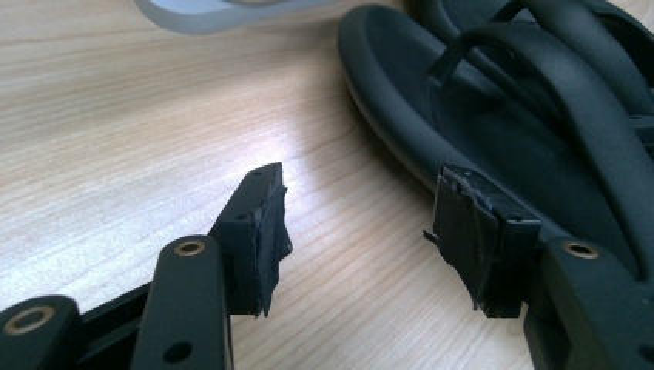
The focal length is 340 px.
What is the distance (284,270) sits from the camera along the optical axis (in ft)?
0.45

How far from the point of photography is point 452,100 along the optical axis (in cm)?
20.0

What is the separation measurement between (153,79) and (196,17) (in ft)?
0.12

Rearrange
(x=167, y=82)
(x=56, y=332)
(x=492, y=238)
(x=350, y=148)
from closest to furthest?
(x=56, y=332) < (x=492, y=238) < (x=167, y=82) < (x=350, y=148)

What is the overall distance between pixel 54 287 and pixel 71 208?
0.089ft

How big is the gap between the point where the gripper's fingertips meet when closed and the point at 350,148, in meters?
0.06

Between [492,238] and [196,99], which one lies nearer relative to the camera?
[492,238]

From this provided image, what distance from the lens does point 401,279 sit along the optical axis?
15.5 centimetres

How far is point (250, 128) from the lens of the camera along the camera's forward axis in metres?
0.16

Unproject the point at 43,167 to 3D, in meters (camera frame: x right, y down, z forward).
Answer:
(-0.104, -0.007, 0.121)

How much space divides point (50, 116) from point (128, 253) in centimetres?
6.3

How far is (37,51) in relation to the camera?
13.5 centimetres

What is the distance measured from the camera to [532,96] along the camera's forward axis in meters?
0.20

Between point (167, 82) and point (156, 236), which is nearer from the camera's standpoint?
point (156, 236)

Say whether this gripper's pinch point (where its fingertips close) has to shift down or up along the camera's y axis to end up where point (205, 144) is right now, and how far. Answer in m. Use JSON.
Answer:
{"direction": "up", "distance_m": 0.020}

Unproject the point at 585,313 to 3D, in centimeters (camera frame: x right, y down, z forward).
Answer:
(4.2, 2.1, 5.4)

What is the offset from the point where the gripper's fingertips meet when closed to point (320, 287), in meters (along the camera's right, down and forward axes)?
(-0.013, 0.041, 0.029)

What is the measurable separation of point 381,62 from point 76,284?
163mm

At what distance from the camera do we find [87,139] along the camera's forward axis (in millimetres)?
130

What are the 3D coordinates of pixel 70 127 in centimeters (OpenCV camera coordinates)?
(-10.0, -2.3, 12.9)

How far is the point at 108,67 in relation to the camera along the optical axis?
14.3cm

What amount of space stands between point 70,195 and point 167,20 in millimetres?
90

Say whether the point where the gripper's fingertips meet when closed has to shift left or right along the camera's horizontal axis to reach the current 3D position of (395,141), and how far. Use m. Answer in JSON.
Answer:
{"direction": "right", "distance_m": 0.019}

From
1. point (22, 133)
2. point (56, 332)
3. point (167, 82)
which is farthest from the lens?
point (167, 82)

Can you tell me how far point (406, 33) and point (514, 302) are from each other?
0.17m

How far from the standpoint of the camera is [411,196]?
6.86 inches
